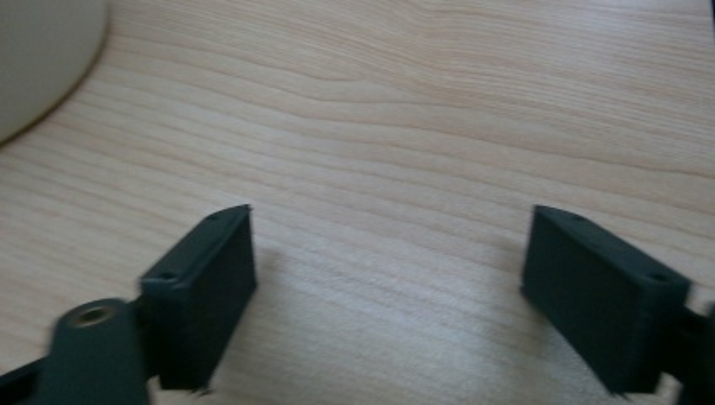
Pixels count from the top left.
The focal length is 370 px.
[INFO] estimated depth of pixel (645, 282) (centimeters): 5.9
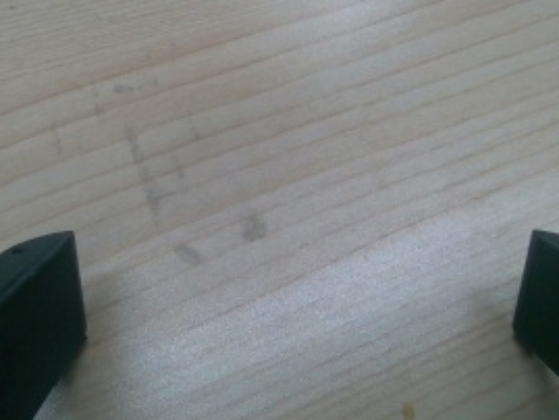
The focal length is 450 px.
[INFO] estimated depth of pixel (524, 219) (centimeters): 11.5
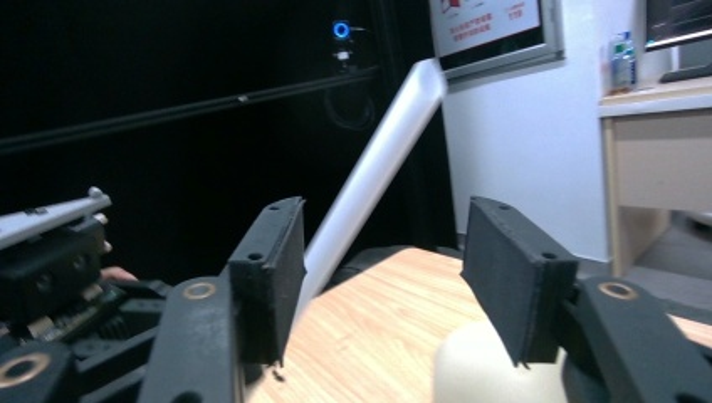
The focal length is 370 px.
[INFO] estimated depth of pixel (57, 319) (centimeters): 17.8
